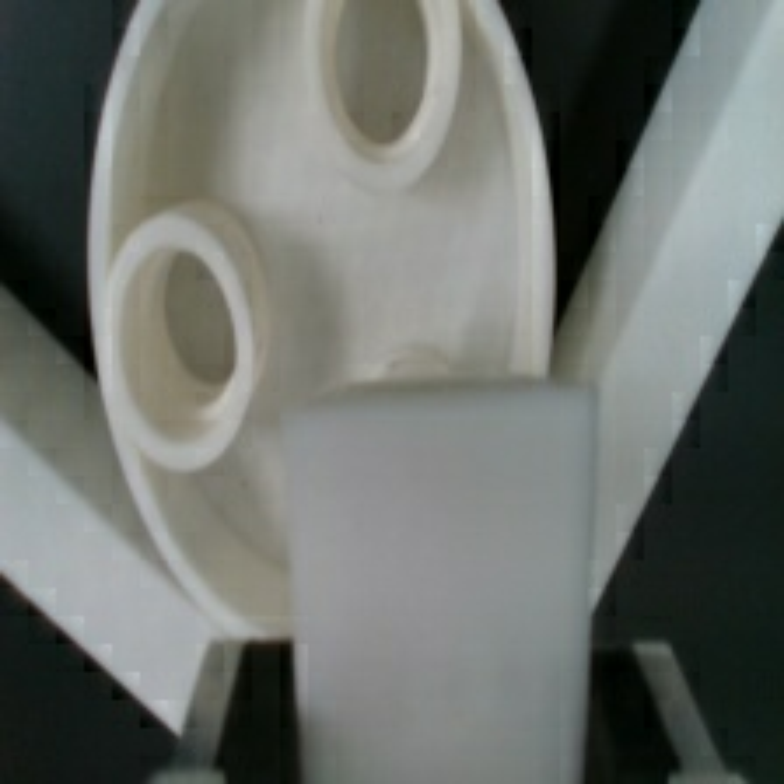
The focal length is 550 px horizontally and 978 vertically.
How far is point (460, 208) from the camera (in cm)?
13.6
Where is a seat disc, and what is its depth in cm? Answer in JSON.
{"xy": [271, 421], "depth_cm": 14.2}
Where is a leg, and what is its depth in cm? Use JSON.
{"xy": [439, 561], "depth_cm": 6.6}
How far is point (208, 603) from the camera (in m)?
0.13
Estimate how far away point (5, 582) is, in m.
0.16
